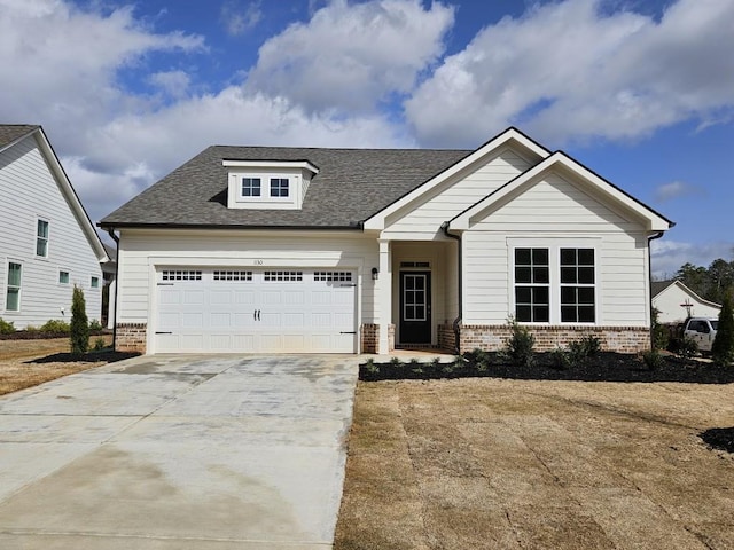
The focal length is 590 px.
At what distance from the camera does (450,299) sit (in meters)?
16.0

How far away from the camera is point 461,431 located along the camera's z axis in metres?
7.20

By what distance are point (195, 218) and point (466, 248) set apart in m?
6.97

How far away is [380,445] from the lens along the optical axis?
6527 mm

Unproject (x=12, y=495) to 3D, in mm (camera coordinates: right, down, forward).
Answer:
(-2838, 1765, 4746)

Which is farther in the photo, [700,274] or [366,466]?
[700,274]

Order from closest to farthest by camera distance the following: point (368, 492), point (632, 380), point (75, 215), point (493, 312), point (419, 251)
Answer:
1. point (368, 492)
2. point (632, 380)
3. point (493, 312)
4. point (419, 251)
5. point (75, 215)

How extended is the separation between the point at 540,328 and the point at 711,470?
833cm

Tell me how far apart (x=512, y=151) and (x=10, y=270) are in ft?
58.5

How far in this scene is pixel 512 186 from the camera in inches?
563

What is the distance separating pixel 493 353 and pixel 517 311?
1265 mm

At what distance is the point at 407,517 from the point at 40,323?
22.6 m

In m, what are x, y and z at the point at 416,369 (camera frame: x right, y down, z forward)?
(0.96, 1.82, 11.44)

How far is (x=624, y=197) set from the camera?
14.1 meters

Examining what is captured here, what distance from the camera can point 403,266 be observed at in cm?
1722

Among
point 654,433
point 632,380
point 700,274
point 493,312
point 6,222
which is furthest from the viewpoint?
point 700,274

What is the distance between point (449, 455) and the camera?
6.21 meters

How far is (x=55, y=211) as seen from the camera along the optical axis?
24.0m

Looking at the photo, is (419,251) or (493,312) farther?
(419,251)

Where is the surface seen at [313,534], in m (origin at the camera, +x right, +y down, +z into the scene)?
(-0.37, 1.82, 4.17)

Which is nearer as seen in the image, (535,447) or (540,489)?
(540,489)

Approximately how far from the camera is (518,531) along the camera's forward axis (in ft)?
14.2

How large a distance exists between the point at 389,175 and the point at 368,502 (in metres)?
14.3
